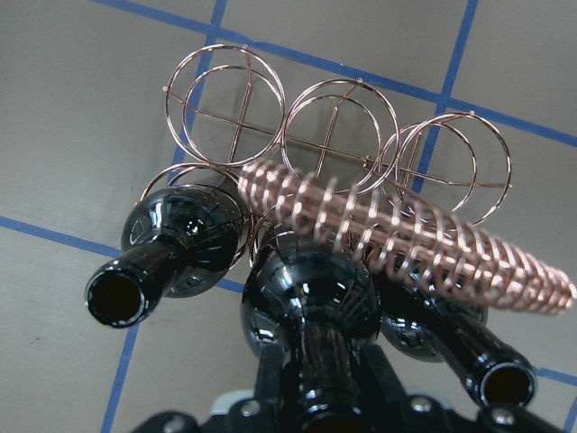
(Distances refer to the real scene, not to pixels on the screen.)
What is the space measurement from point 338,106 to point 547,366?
1.158 feet

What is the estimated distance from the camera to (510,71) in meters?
0.411

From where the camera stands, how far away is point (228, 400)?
0.116 m

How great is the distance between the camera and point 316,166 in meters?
0.415

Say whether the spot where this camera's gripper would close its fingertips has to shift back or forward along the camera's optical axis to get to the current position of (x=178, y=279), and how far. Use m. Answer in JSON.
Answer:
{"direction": "forward", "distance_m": 0.047}

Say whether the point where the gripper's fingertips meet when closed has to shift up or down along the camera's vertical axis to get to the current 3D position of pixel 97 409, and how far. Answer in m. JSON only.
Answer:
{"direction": "down", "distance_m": 0.147}

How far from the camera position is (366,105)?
410mm

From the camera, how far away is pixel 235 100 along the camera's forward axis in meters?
0.410

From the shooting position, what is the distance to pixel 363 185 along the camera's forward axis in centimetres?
41.5

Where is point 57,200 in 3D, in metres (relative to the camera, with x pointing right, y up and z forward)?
(-0.238, 0.013, 0.418)

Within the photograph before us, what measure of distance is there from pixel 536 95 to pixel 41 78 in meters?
0.490

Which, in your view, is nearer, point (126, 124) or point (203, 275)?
point (203, 275)

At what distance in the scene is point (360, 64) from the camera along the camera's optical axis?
1.339 feet

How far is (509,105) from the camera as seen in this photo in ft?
1.359

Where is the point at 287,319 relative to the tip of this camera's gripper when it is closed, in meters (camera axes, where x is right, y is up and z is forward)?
(-0.014, 0.015, 0.018)

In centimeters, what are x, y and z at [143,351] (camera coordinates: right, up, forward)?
(-15.6, -14.3, 43.4)

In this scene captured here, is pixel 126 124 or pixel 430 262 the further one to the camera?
pixel 126 124

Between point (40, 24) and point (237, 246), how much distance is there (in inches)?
12.55

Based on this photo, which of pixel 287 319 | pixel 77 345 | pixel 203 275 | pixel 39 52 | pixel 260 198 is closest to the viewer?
pixel 260 198

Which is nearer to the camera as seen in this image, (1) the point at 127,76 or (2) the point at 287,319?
(2) the point at 287,319

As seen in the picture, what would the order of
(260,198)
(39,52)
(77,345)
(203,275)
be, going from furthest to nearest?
(77,345) → (39,52) → (203,275) → (260,198)

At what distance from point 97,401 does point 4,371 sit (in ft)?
0.335

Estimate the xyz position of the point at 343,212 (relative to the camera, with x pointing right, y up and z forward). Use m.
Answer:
(0.011, 0.000, 0.096)

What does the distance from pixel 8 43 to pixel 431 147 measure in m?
0.427

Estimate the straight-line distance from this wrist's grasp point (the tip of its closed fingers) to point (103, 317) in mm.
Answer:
91

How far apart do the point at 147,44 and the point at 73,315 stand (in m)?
0.284

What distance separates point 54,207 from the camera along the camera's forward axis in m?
0.418
